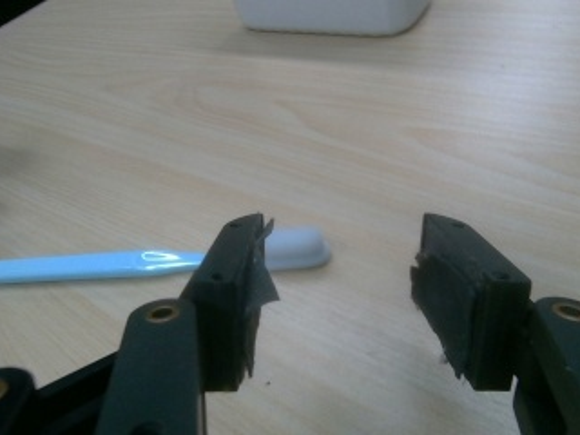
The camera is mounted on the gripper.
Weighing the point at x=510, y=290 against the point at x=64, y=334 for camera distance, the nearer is the point at x=510, y=290.
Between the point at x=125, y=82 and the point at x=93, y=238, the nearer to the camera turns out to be the point at x=93, y=238.
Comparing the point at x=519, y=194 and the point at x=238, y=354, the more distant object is the point at x=519, y=194.
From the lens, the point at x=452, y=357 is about 80 mm away.
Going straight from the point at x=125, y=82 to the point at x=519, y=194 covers 283 mm.
